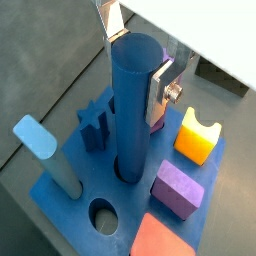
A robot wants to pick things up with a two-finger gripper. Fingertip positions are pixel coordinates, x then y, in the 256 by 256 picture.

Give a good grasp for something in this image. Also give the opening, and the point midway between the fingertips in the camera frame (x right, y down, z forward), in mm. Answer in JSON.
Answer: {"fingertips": [[76, 137], [113, 121]], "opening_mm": 63, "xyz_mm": [-48, 0, 252]}

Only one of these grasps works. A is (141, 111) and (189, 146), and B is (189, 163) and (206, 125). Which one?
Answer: B

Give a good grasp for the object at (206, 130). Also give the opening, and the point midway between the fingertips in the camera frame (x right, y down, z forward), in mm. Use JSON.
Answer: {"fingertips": [[177, 122], [213, 160]], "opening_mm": 67, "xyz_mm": [106, 13, 239]}

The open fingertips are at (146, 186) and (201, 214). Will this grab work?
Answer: Yes

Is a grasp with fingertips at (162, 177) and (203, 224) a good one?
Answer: No

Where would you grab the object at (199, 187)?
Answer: [[162, 218], [185, 172]]

